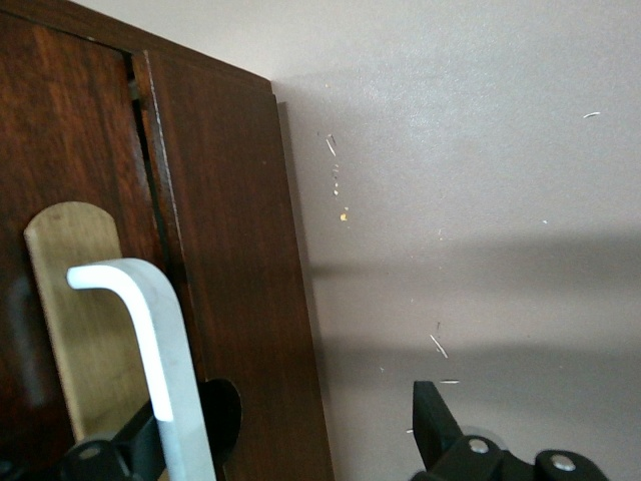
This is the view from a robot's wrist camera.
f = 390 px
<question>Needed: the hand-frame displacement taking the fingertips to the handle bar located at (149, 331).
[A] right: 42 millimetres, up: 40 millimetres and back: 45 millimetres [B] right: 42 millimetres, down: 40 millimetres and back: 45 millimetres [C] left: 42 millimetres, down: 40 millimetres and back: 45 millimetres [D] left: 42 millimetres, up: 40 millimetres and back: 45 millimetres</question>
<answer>[D] left: 42 millimetres, up: 40 millimetres and back: 45 millimetres</answer>
